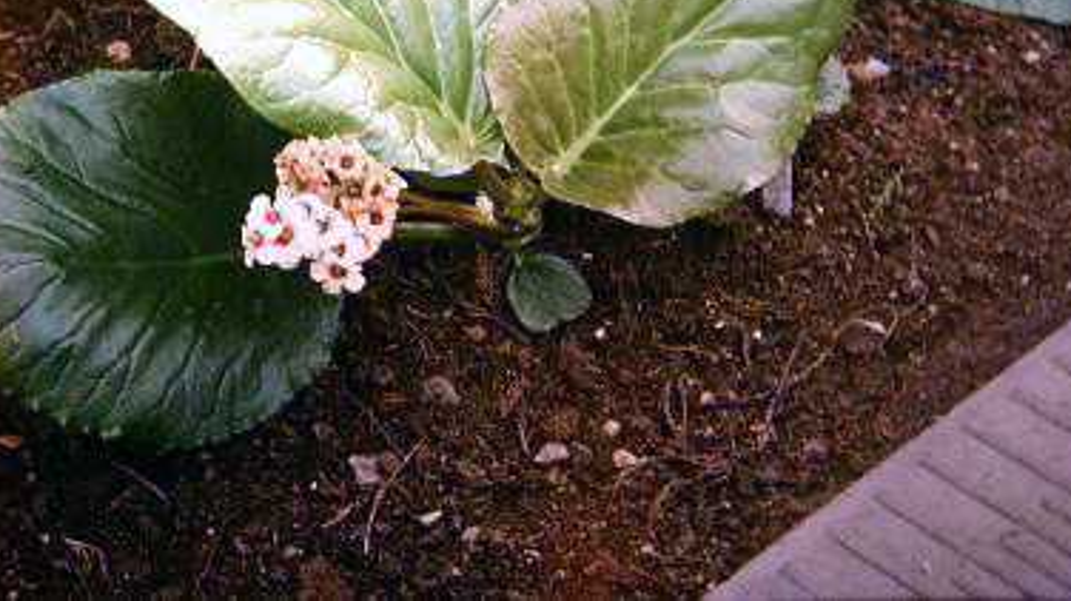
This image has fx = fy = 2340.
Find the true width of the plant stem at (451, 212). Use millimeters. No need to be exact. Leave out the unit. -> 10
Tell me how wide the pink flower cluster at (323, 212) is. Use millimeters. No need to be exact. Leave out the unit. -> 68
